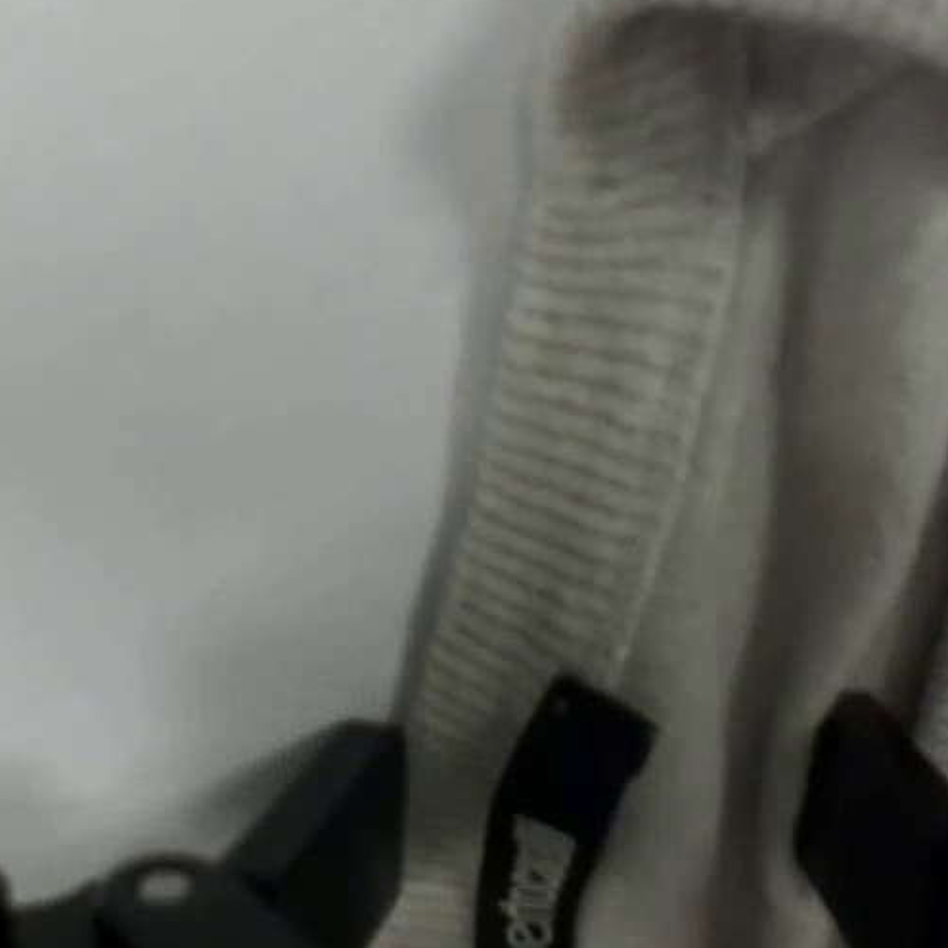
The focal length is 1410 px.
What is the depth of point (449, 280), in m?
0.13
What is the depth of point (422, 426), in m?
0.14
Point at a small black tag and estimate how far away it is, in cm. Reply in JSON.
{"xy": [569, 770], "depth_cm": 14.3}
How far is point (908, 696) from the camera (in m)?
0.16
